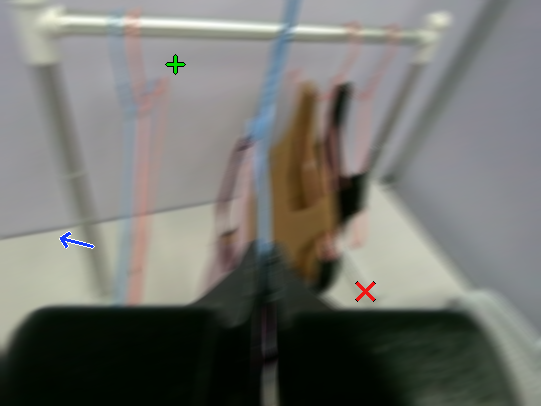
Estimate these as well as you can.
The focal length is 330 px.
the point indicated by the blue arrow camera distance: 28 in.
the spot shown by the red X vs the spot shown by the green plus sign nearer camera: The spot shown by the green plus sign.
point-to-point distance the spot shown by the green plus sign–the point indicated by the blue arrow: 18 in.
